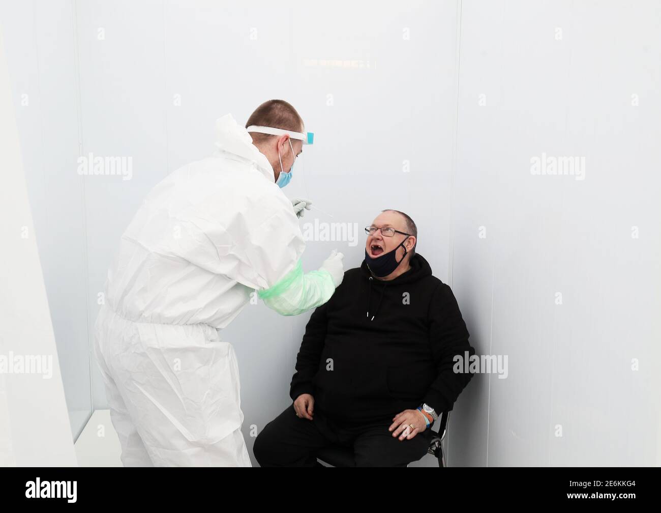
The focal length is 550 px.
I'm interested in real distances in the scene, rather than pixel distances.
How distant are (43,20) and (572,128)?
1946mm

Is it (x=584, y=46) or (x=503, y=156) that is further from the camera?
(x=503, y=156)

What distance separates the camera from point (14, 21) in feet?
6.10

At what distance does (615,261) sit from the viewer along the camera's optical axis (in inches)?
51.7

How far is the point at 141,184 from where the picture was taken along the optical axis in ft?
8.48

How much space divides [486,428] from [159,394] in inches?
52.4

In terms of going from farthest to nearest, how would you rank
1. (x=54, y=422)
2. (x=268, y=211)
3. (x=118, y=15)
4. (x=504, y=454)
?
(x=118, y=15) > (x=504, y=454) > (x=268, y=211) > (x=54, y=422)

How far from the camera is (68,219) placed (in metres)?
2.44

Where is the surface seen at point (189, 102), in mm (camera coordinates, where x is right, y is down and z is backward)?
(-655, -719, -2564)

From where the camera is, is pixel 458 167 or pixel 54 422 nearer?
pixel 54 422

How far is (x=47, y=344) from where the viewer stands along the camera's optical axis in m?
1.03

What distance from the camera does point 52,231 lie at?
2.22 m

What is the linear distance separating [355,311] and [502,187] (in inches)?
31.7

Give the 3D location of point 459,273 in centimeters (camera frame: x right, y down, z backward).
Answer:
(62, 8, -264)

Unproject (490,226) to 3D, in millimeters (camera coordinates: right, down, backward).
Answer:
(644, -119, -2209)

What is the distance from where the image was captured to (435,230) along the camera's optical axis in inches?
107

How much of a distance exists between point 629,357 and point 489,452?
1.11m

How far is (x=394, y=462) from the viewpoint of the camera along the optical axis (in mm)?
2080

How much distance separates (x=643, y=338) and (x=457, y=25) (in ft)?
6.15

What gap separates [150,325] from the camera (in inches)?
67.0

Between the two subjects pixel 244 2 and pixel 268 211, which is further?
pixel 244 2

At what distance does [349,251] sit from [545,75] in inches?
50.1

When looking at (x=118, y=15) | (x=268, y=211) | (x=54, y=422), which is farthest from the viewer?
(x=118, y=15)
